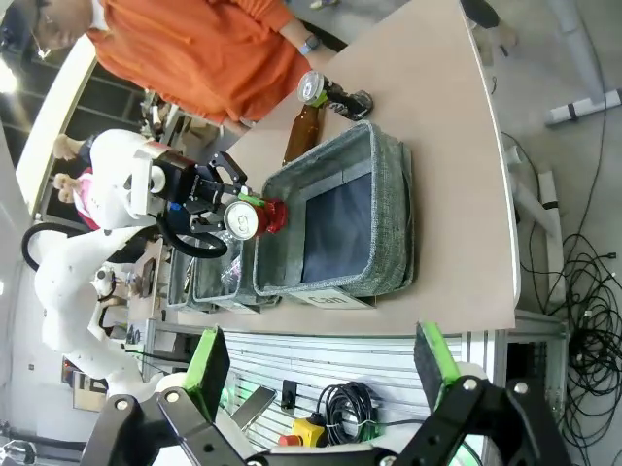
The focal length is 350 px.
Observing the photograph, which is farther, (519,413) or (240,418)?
(240,418)

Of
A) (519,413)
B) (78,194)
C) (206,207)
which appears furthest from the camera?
(78,194)

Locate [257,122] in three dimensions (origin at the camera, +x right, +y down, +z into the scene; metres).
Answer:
(-0.169, -0.363, 1.045)

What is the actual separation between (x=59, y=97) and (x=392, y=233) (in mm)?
6164

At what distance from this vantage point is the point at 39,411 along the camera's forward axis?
3.87 metres

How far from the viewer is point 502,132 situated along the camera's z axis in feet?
4.13

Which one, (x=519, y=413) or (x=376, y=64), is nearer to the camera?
(x=519, y=413)

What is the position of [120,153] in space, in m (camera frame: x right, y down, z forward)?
(-0.299, -0.135, 0.487)

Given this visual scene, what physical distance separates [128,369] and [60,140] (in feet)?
6.07

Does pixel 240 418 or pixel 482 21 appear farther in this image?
pixel 482 21

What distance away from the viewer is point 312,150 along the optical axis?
0.54 metres

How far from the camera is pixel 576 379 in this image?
0.83 metres

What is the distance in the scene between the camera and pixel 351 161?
569mm

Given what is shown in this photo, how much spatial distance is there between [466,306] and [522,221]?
3.078ft

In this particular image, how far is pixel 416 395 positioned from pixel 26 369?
6051 millimetres

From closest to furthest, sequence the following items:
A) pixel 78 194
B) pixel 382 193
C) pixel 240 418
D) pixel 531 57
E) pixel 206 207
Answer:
pixel 382 193, pixel 206 207, pixel 240 418, pixel 531 57, pixel 78 194

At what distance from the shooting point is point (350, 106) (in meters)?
0.57

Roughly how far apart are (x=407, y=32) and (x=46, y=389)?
6273 millimetres

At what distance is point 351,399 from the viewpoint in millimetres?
624

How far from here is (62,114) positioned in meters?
4.41

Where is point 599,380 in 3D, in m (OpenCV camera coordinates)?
(0.906, 0.442, 0.781)

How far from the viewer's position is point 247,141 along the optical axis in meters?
1.04

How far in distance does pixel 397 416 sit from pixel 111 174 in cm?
62.4
